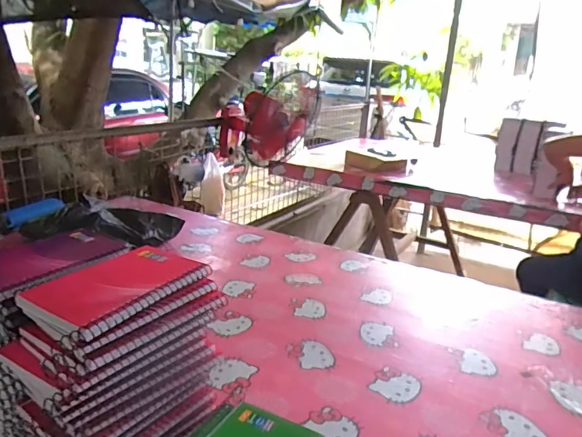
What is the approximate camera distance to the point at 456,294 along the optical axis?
3.431 ft

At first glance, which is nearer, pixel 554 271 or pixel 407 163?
pixel 554 271

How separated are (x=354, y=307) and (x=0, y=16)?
2.381 meters

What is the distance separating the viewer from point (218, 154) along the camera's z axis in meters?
2.045

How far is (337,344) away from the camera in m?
0.816

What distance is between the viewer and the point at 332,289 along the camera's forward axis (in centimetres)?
102.1

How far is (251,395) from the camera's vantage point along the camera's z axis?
677 millimetres

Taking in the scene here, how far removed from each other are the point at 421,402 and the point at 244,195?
5.819 ft

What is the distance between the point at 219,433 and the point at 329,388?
37.3cm

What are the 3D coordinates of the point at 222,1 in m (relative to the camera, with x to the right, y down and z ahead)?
(-0.341, -1.071, 2.265)

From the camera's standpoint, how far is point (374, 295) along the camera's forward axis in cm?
100.7

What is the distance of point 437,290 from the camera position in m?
1.056

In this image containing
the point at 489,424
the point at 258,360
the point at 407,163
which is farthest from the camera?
the point at 407,163

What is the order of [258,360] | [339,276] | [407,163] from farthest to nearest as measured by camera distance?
[407,163]
[339,276]
[258,360]

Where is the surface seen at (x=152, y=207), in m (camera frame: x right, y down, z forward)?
(-0.472, -0.036, 1.561)

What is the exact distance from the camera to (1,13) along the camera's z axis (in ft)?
7.459

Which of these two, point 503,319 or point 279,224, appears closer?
point 503,319

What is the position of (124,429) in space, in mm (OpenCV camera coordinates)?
(-131, 166, 361)

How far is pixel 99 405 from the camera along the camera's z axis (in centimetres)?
34.1

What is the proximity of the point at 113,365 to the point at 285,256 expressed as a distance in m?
0.867

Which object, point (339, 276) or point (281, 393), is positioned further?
point (339, 276)

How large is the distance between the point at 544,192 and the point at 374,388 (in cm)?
160.1

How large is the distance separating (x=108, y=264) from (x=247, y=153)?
1829mm
